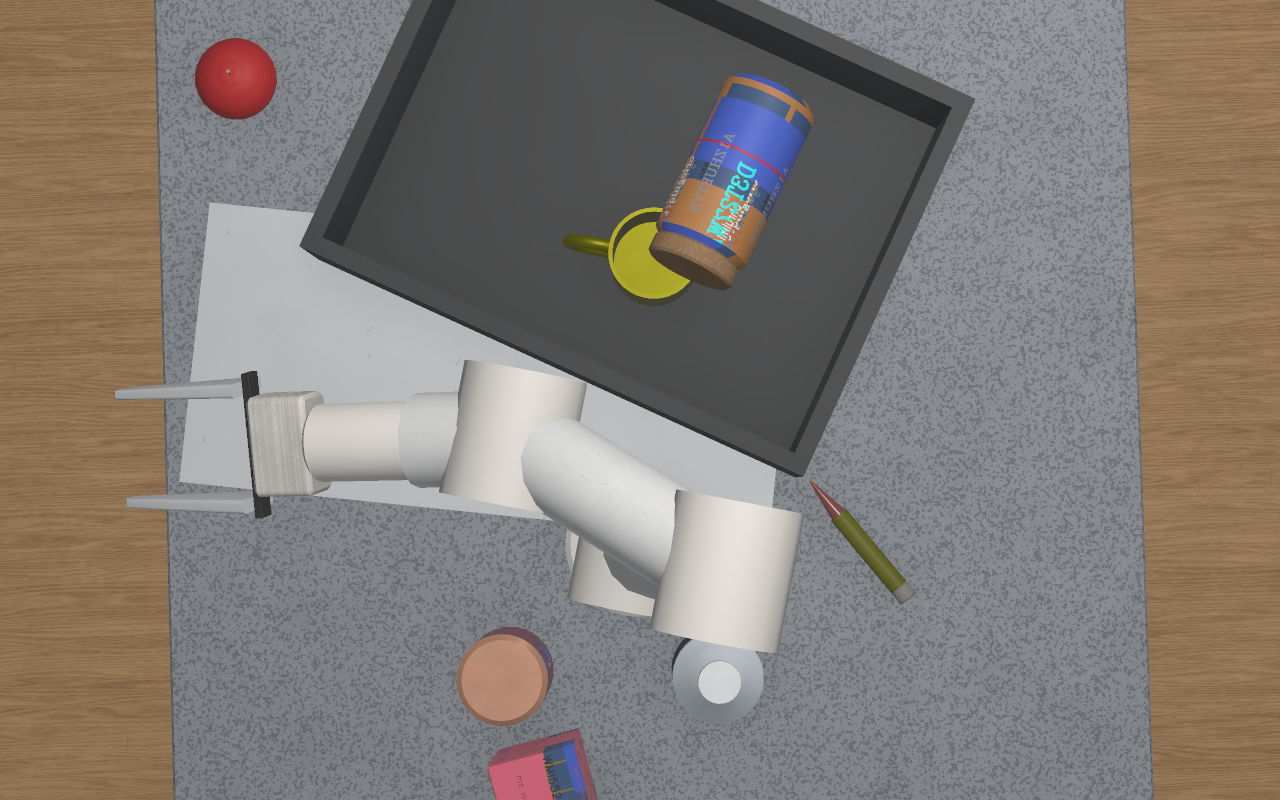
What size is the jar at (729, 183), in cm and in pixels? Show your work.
Real size ≈ 15.4 cm
Opposite edges: (684, 277), (778, 84)
Apparent size = sqrt((778 - 684)^2 + (277 - 84)^2) = 215 px
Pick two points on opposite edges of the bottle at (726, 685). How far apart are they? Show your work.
Real size ≈ 6.4 cm
Opposite edges: (672, 675), (760, 692)
Apparent size = sqrt((760 - 672)^2 + (692 - 675)^2) = 90 px
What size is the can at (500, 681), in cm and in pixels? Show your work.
Real size ≈ 7.4 cm
Opposite edges: (470, 712), (541, 640)
Apparent size = sqrt((541 - 470)^2 + (712 - 640)^2) = 101 px
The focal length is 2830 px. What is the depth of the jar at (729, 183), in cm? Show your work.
Depth = focal length * real size / apparent size = 2830 * 15.4 / 215 = 202.7 cm
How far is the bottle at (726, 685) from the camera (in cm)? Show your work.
Depth = focal length * real size / apparent size = 2830 * 6.4 / 90 = 201.2 cm
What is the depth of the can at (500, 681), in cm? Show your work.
Depth = focal length * real size / apparent size = 2830 * 7.4 / 101 = 207.3 cm
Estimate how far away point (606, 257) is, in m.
2.139
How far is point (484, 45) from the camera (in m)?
2.166
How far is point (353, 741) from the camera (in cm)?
215.3
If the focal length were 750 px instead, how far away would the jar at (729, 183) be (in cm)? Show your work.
Depth = focal length * real size / apparent size = 750 * 15.4 / 215 = 53.7 cm
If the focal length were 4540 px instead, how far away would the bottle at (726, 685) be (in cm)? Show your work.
Depth = focal length * real size / apparent size = 4540 * 6.4 / 90 = 322.8 cm
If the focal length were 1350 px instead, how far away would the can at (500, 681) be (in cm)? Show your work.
Depth = focal length * real size / apparent size = 1350 * 7.4 / 101 = 98.9 cm
